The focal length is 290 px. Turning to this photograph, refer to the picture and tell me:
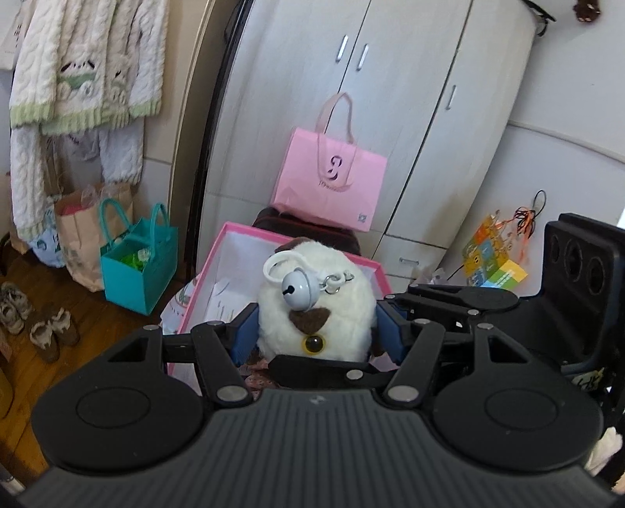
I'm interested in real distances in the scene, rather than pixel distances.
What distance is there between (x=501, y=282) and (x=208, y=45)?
1.31 m

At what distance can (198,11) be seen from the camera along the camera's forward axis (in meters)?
0.72

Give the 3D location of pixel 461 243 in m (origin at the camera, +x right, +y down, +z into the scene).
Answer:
(0.640, 0.012, 1.163)

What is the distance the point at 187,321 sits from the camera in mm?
205

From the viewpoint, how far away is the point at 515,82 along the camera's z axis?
0.85 meters

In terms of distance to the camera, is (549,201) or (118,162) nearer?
(549,201)

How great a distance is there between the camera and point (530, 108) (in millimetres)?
845

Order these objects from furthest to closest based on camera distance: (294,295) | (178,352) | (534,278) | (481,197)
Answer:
(481,197) → (534,278) → (294,295) → (178,352)

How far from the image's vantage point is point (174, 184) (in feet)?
3.49

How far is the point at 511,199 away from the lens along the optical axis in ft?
3.00

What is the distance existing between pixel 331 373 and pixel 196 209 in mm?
1072

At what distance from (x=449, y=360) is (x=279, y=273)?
0.10 metres

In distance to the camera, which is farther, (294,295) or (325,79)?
(325,79)

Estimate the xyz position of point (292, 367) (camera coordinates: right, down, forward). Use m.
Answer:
(-0.010, 0.057, 0.122)

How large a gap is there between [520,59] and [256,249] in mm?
1265

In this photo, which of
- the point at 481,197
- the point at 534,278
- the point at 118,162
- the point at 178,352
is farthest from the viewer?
the point at 481,197

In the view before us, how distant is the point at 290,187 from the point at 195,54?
0.61 meters

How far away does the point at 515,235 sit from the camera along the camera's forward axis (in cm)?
80.7

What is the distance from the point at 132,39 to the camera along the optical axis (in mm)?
598

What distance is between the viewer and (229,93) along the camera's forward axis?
818mm

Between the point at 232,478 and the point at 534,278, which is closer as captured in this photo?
the point at 232,478

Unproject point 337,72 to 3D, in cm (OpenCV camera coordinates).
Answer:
(7.2, -53.7, 82.1)

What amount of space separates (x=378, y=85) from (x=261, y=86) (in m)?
0.38
